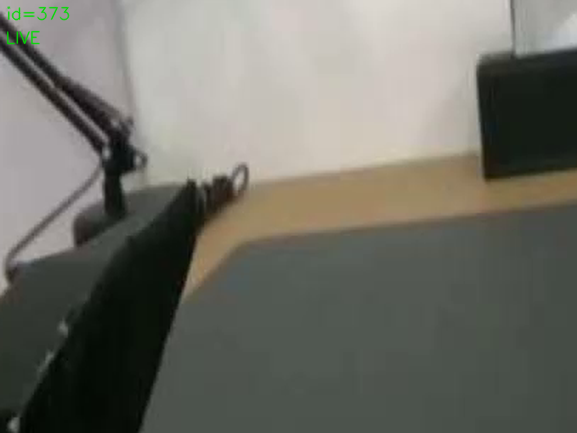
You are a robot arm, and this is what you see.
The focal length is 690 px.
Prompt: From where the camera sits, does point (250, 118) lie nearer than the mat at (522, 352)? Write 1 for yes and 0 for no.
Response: 0

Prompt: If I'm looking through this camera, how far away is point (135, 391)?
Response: 11.5 cm

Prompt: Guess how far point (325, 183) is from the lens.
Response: 84.7 cm

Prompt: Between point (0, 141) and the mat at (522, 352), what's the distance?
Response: 85.5 cm

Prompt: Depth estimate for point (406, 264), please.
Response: 53.7 cm

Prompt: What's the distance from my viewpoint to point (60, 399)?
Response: 9.4 cm

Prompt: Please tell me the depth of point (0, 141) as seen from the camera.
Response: 103.9 cm

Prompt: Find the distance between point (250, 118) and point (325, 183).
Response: 14.6 cm

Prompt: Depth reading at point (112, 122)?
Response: 80.1 cm

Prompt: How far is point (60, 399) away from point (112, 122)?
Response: 73.1 cm

